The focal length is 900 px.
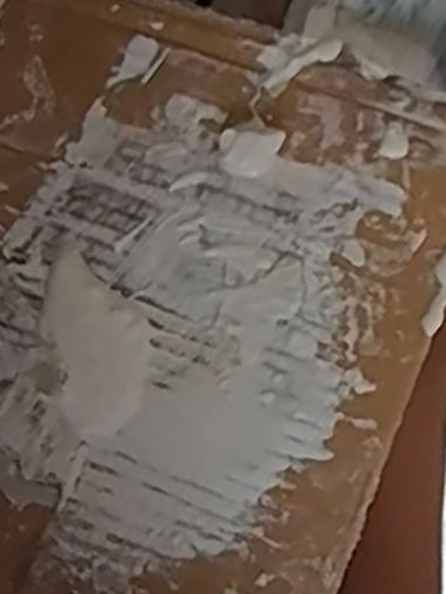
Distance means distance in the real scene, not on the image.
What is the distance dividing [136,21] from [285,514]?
0.611ft

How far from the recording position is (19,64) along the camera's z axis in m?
0.340

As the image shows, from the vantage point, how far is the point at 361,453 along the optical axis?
295 mm

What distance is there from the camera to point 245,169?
320mm

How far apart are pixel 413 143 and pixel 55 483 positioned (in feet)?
0.554

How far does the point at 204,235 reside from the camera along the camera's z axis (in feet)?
1.037

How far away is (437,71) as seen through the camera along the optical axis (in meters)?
0.400

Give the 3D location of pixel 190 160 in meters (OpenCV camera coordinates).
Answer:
(-0.012, -0.048, 0.323)

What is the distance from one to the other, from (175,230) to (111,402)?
2.55 inches

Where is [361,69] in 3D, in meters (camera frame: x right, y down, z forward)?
(0.048, -0.080, 0.333)

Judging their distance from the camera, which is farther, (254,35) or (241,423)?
(254,35)

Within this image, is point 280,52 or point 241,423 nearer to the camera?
point 241,423

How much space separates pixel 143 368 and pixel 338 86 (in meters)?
0.122

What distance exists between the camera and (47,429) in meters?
0.297

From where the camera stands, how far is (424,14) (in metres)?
0.378

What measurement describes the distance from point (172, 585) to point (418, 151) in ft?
0.554

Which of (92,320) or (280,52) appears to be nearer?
(92,320)

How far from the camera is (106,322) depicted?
0.991 feet

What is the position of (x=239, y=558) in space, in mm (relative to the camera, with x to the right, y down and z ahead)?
(5, 84, 287)

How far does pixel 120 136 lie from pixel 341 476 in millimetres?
142

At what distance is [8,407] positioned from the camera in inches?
11.88
